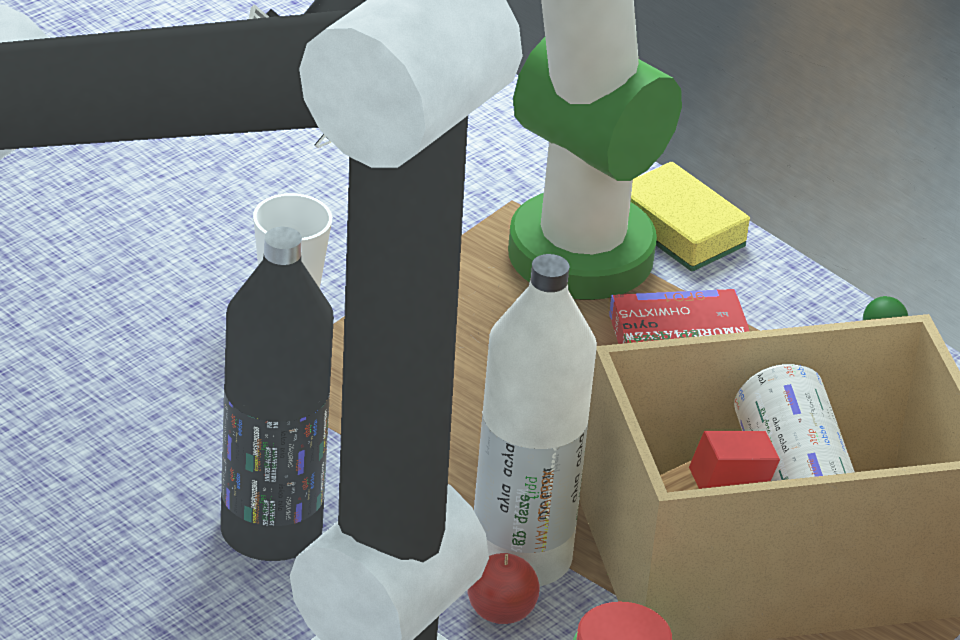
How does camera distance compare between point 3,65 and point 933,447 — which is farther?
point 933,447

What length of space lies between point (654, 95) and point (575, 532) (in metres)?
0.426

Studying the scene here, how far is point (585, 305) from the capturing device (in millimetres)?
3191

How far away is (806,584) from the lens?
110.96 inches

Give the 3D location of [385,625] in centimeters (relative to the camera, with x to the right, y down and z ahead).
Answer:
(-7.3, 23.5, 260.7)

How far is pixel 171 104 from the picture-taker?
2.454 m

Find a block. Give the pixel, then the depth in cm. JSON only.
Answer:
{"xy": [733, 459], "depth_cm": 278.1}

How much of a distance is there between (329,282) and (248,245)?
3.69 inches

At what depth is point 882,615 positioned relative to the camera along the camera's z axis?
2.863m

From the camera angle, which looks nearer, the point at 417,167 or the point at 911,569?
the point at 417,167

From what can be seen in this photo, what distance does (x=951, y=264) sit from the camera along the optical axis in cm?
441.2

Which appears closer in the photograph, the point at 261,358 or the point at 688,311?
the point at 261,358

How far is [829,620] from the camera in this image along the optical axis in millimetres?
2852

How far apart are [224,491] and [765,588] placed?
0.463 m

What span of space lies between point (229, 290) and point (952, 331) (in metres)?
1.403

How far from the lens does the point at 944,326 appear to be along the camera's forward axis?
430.7cm

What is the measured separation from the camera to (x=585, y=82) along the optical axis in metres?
3.062

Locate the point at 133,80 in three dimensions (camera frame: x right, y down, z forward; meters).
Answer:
(-0.252, -0.174, 2.467)
